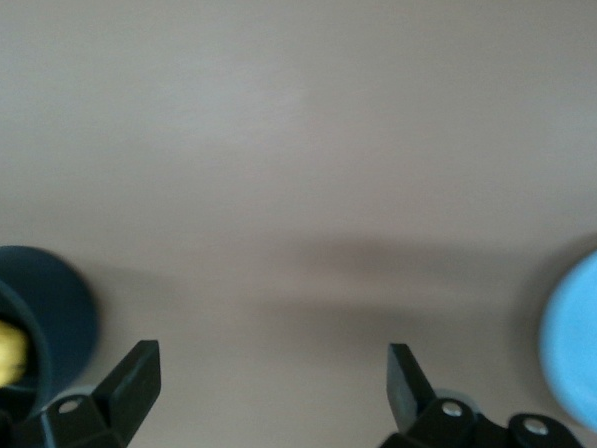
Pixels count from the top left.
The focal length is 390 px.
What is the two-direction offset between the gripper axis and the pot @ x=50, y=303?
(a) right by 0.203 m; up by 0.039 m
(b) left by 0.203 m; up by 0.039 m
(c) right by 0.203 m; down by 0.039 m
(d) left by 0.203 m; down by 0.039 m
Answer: d
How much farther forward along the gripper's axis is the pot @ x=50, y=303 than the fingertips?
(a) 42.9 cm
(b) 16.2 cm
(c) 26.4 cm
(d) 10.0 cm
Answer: b
